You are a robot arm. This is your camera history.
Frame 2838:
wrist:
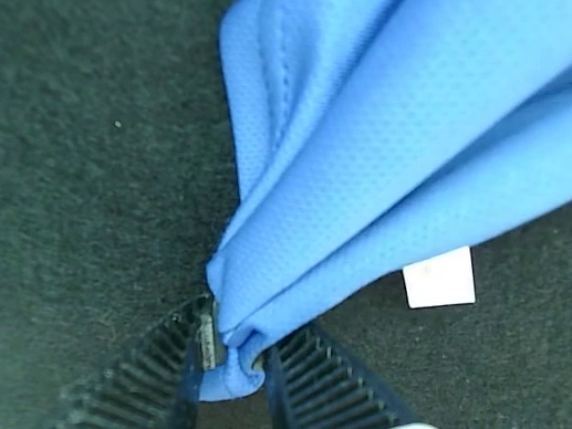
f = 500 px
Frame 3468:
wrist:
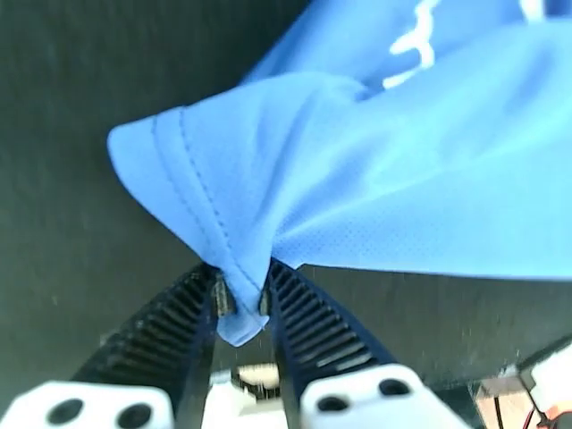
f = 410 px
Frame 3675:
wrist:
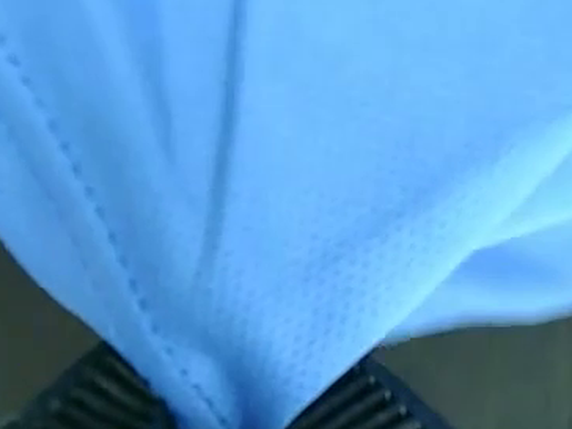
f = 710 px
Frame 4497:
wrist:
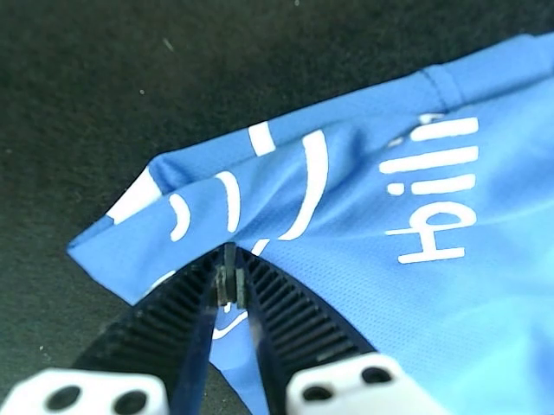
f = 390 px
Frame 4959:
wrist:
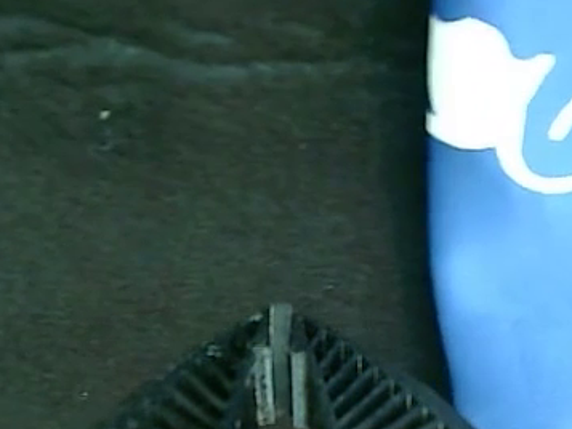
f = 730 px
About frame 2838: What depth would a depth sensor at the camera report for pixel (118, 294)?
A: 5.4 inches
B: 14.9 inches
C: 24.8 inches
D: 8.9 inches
A
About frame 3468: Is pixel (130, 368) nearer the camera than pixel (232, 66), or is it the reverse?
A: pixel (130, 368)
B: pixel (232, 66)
A
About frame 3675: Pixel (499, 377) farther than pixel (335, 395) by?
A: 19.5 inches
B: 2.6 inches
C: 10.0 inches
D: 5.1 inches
D
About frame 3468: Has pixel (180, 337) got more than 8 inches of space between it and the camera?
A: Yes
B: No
B
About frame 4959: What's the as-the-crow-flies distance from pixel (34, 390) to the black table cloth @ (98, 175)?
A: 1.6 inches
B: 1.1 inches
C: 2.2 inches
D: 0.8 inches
C
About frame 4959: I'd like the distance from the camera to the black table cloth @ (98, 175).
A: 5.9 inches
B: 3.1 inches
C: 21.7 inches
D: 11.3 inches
A
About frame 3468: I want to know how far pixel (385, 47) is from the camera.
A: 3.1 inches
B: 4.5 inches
B
